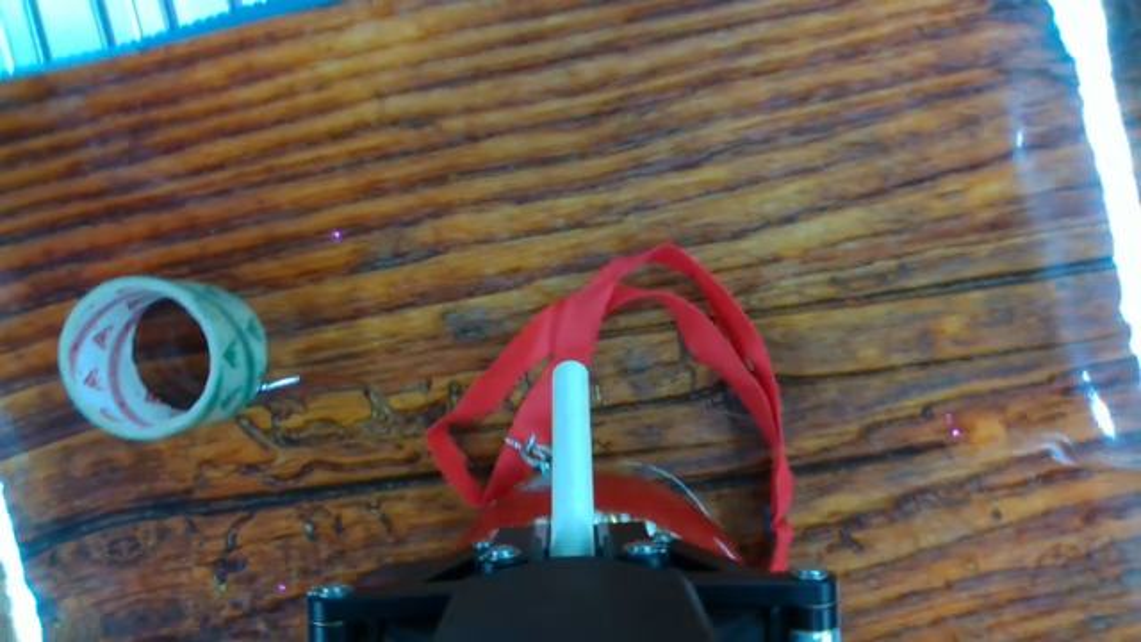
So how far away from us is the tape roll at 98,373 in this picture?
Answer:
Around 45.2 cm.
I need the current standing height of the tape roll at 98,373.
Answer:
Around 6.1 cm.
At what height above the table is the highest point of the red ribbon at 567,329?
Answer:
Around 2.7 cm.
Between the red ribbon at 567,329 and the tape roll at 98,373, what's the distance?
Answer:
Around 26.4 cm.
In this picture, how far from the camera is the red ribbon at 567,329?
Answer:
Around 47.1 cm.
